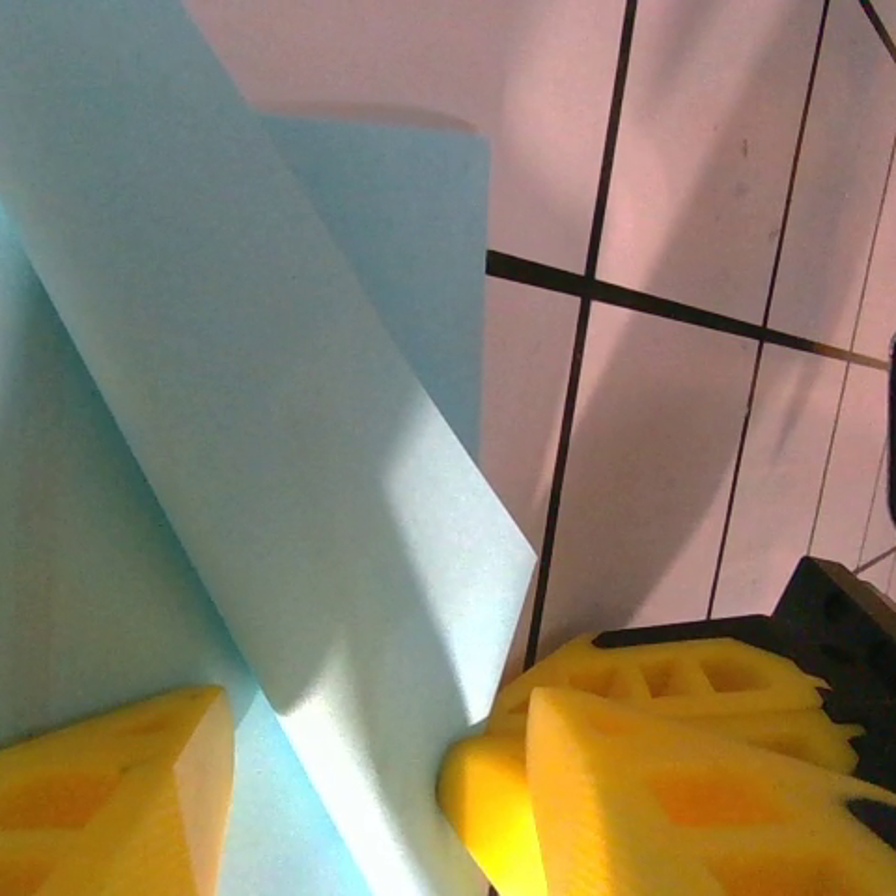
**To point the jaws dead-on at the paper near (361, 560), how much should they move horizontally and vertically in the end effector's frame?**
The move is 0.2 cm to the left and 1.4 cm up.

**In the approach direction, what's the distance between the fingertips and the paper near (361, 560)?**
1.6 cm forward.

